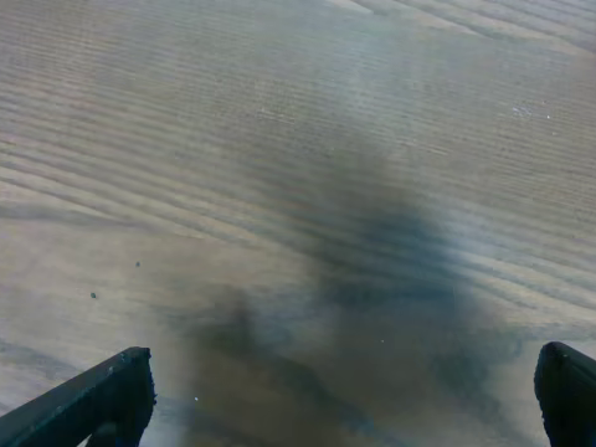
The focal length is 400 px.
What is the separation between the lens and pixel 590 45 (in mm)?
251

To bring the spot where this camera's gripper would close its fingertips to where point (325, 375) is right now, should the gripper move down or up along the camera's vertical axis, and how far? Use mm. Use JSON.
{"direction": "down", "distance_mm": 30}

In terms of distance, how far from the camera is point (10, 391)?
0.169 meters

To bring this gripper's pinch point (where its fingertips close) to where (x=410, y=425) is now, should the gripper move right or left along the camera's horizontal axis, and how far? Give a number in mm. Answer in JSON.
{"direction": "right", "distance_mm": 37}

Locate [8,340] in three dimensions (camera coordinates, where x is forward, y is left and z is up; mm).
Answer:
(178, 120, -49)

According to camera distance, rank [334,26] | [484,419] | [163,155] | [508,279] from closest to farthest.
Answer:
[484,419]
[508,279]
[163,155]
[334,26]

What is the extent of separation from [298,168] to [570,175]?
0.149m

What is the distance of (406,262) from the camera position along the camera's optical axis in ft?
0.617

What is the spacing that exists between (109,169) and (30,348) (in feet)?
0.289

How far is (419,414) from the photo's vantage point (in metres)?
0.160

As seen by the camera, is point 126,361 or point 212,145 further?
point 212,145

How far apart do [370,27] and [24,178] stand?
0.214 m

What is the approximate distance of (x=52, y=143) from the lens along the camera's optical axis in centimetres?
22.0

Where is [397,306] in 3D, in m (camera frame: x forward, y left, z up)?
(0.180, -0.046, -0.037)

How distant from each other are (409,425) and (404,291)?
56 mm

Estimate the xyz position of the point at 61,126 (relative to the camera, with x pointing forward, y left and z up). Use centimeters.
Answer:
(22.5, 12.4, 5.2)

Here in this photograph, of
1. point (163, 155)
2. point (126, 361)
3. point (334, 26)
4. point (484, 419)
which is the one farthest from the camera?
point (334, 26)

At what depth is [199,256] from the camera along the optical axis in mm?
192

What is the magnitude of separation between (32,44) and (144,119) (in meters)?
0.091

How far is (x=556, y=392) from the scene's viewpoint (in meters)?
0.077

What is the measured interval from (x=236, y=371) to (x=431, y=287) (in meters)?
0.094

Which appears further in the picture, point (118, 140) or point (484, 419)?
point (118, 140)

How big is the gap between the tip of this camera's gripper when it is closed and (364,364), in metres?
0.081

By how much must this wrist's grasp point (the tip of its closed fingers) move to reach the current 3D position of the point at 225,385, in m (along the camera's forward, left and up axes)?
(0.073, 0.038, -0.032)

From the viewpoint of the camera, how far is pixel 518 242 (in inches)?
7.53

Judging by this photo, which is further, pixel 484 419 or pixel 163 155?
pixel 163 155

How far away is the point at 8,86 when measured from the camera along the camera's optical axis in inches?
9.31
